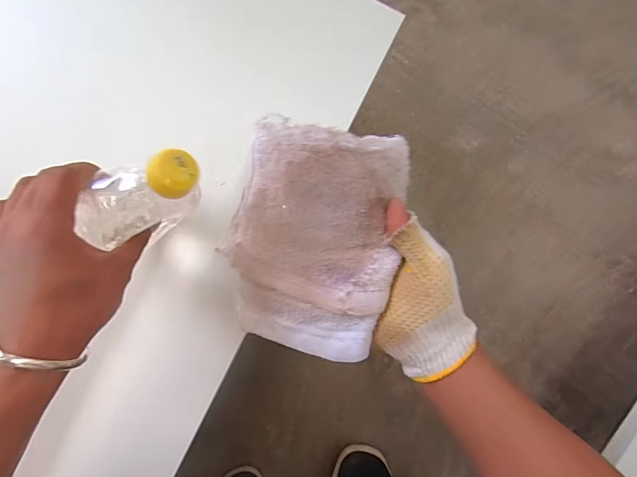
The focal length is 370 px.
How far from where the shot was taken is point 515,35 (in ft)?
1.93

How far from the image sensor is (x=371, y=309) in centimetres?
29.5

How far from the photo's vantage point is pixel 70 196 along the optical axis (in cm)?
25.3

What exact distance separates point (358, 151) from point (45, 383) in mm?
273

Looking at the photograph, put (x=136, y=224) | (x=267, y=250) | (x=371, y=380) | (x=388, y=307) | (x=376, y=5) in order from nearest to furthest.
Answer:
1. (x=136, y=224)
2. (x=388, y=307)
3. (x=267, y=250)
4. (x=376, y=5)
5. (x=371, y=380)

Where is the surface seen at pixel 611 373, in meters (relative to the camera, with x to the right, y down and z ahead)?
(0.482, 0.222, 0.600)

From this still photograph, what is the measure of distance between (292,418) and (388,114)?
50.5cm

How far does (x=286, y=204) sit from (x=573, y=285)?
0.52m

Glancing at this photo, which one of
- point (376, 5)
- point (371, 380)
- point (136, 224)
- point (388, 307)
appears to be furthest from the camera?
point (371, 380)

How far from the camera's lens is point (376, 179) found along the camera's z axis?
0.949 feet

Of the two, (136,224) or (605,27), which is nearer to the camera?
(136,224)

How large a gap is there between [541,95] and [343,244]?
0.50 m

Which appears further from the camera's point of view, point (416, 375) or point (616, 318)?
point (616, 318)

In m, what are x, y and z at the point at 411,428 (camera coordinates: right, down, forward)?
(0.146, 0.297, 0.574)

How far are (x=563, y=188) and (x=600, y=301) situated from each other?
19.5 centimetres

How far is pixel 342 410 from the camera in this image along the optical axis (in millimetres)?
575

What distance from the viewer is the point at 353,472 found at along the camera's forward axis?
1.777 feet

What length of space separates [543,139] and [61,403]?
2.455 feet

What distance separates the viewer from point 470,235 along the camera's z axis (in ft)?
1.94

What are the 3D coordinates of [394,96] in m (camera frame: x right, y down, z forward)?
(0.123, -0.228, 0.589)

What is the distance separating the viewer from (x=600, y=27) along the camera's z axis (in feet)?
1.96

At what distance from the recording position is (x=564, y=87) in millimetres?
590

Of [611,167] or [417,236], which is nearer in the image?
[417,236]
